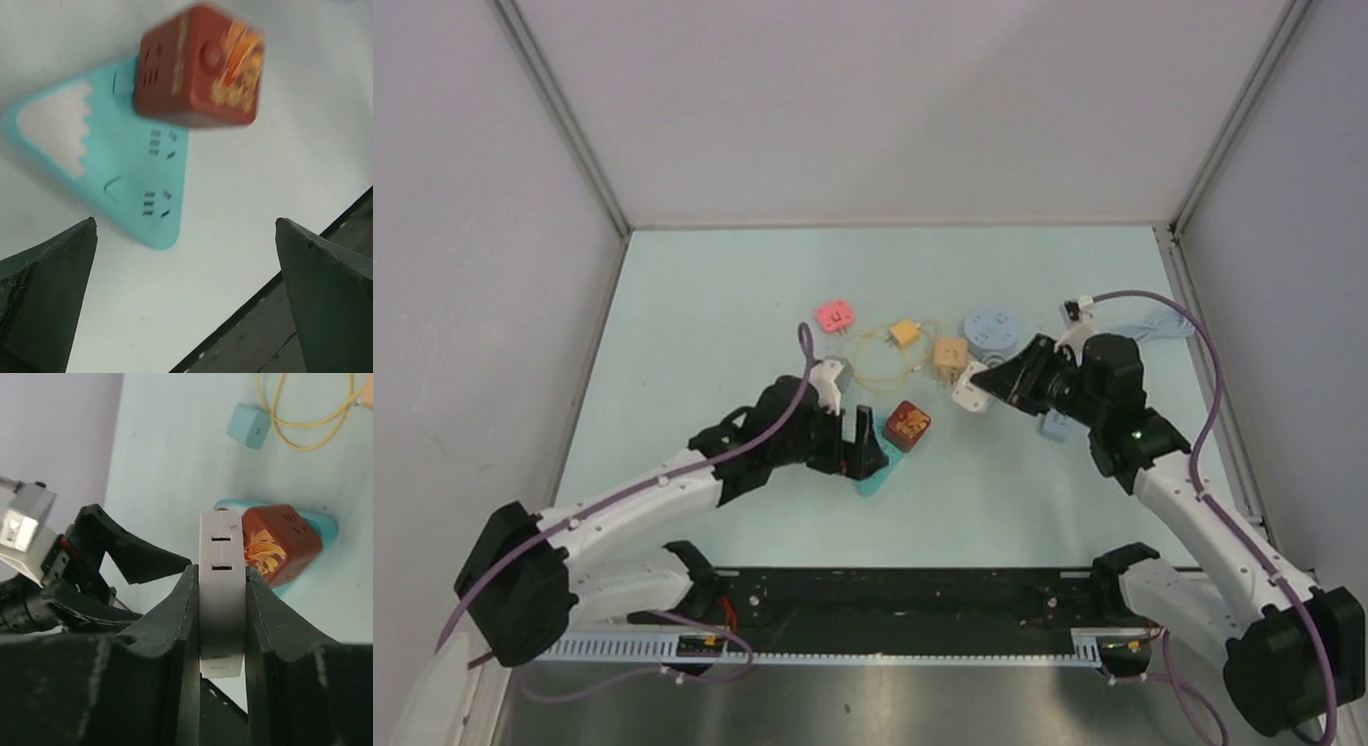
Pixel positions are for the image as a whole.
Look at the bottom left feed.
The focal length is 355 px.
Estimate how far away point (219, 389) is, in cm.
49.0
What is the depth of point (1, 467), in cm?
69.0
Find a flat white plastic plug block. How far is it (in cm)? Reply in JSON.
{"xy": [221, 534], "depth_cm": 13.2}
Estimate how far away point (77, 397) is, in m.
0.749
